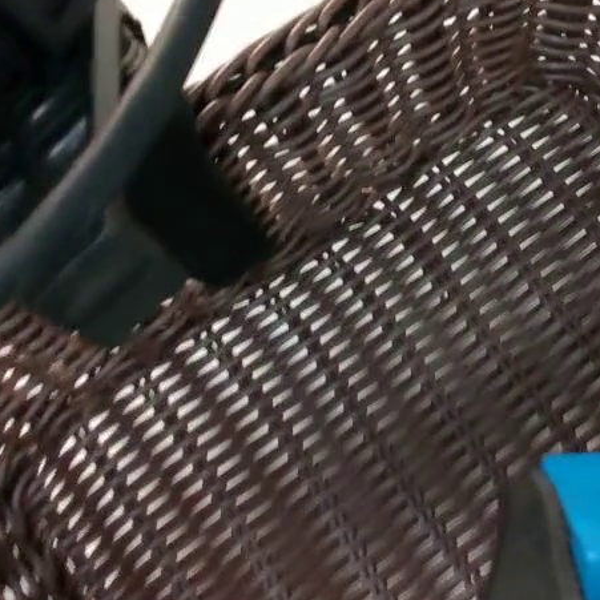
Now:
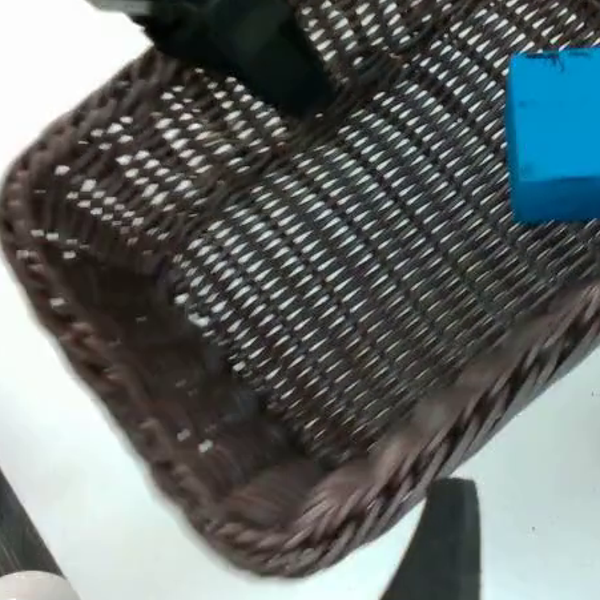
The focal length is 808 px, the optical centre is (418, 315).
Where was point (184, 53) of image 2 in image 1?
moved
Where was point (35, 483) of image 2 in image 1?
out of view
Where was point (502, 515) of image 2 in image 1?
out of view
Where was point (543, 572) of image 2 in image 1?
out of view
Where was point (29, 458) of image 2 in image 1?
out of view
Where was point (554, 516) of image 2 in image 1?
out of view
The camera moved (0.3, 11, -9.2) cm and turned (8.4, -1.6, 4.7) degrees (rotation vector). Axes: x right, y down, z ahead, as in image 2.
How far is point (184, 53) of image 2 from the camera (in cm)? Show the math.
In image 1: it moved, so can't triangulate
Depth by eye: about 30.7 cm
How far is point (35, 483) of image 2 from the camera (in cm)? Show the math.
In image 1: out of view, so can't triangulate
Depth by eye: about 41.6 cm
